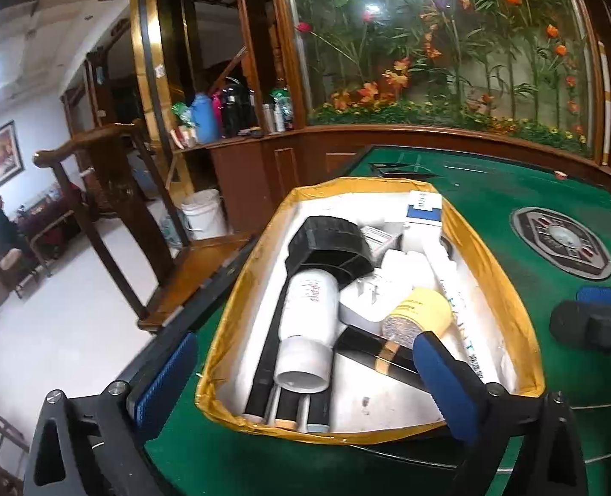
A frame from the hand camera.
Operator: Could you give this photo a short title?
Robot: Robot gripper over a box of assorted items
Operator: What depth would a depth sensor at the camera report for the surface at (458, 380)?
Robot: 6.7 cm
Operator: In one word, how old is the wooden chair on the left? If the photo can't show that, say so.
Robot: Unknown
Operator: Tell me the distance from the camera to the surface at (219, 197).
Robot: 183.4 cm
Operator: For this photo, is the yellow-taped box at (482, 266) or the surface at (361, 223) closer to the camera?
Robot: the yellow-taped box at (482, 266)
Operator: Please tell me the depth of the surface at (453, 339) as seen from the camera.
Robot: 15.7 cm
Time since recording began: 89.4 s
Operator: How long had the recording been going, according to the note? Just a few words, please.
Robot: 89.4 seconds
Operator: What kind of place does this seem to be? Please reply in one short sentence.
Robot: It is an indoor room with a white floor, wooden furniture and a glass-fronted display of plants and flowers.
